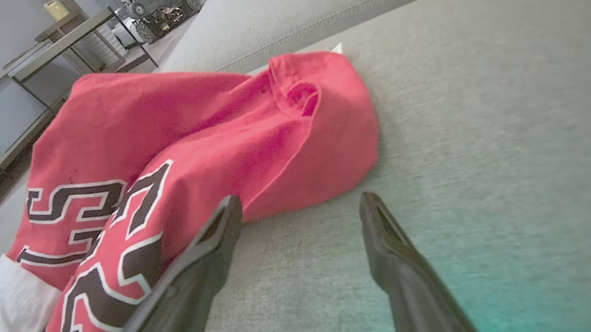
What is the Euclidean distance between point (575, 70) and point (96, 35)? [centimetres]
Approx. 345.7 centimetres
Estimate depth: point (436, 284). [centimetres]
Approx. 6.9 centimetres
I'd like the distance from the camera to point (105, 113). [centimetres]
Approx. 17.3 centimetres
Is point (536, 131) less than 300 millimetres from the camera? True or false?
True
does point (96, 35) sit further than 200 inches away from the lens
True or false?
False
